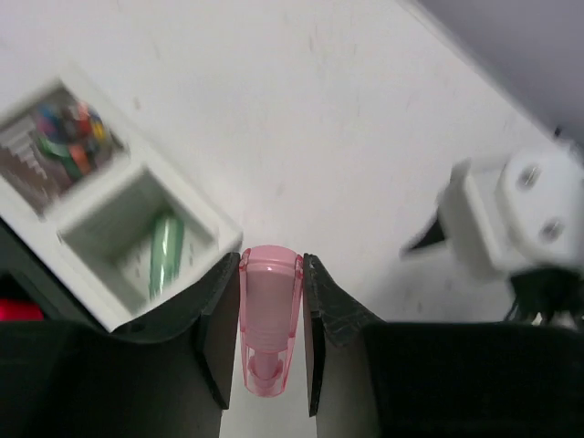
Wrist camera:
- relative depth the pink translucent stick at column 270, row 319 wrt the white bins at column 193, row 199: -12 centimetres
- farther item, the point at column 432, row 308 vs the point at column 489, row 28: the point at column 489, row 28
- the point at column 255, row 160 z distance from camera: 42 centimetres
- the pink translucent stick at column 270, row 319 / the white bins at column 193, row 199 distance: 15 centimetres
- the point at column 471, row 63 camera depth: 53 centimetres
